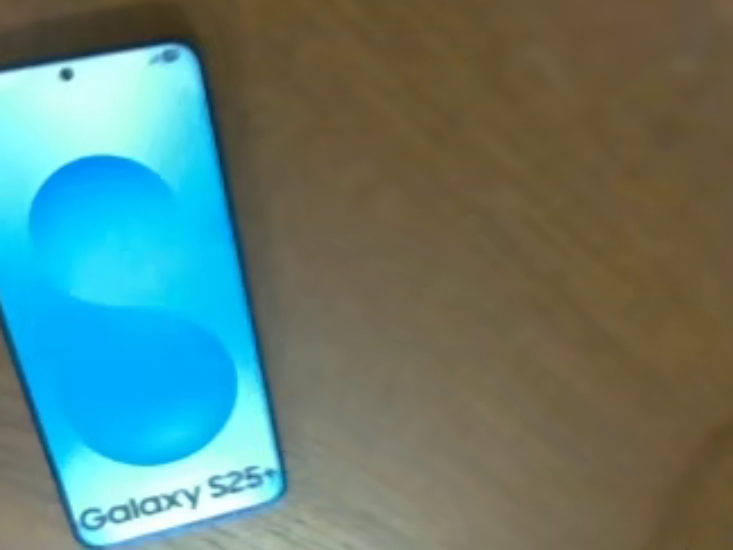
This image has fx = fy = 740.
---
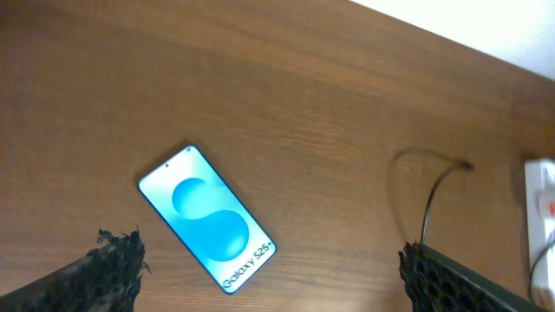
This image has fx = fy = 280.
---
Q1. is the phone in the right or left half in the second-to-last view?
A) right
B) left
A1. B

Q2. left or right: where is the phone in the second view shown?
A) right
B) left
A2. B

